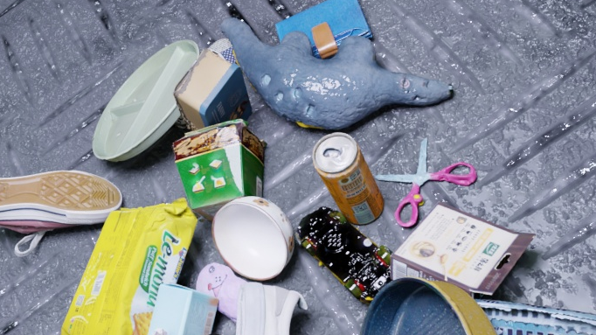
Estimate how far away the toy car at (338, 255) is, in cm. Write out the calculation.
Endpoints: (308, 214), (384, 285)
Actual size: about 13.1 cm
Size in the image = sqrt((384 - 308)^2 + (285 - 214)^2) = 104 px
Focal length: about 800 px
Depth = focal length * actual size / size in the image = 800 * 13.1 / 104 = 100.8 cm
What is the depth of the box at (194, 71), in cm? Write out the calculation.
Endpoints: (227, 40), (178, 122)
Actual size: about 14.9 cm
Size in the image = sqrt((227 - 178)^2 + (122 - 40)^2) = 96 px
Depth = focal length * actual size / size in the image = 800 * 14.9 / 96 = 124.2 cm
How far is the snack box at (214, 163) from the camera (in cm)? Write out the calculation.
Endpoints: (178, 171), (266, 144)
Actual size: about 12.8 cm
Size in the image = sqrt((266 - 178)^2 + (171 - 144)^2) = 92 px
Depth = focal length * actual size / size in the image = 800 * 12.8 / 92 = 111.3 cm
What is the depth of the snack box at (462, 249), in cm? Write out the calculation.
Endpoints: (391, 275), (533, 235)
Actual size: about 17.0 cm
Size in the image = sqrt((533 - 391)^2 + (275 - 235)^2) = 148 px
Depth = focal length * actual size / size in the image = 800 * 17.0 / 148 = 91.9 cm
